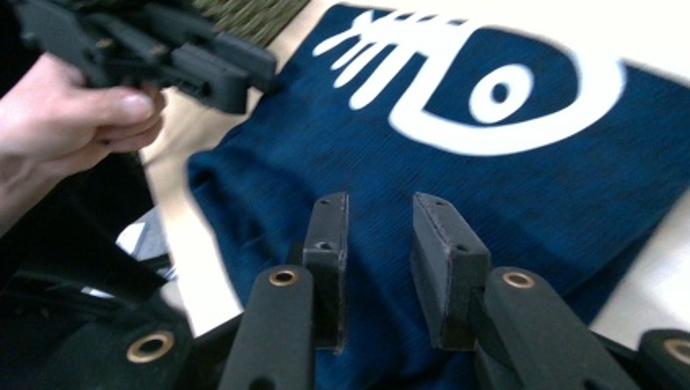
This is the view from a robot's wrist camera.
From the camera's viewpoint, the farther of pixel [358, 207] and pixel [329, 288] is pixel [358, 207].
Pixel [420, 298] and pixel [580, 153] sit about 7.5 centimeters from each other.
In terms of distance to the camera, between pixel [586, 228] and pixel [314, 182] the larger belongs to pixel [314, 182].
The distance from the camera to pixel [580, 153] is 11.7 centimeters.
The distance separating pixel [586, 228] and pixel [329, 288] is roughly 8.4 centimeters.
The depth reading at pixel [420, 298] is 9.4 centimeters.
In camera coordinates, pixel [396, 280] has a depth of 11.2 centimeters.
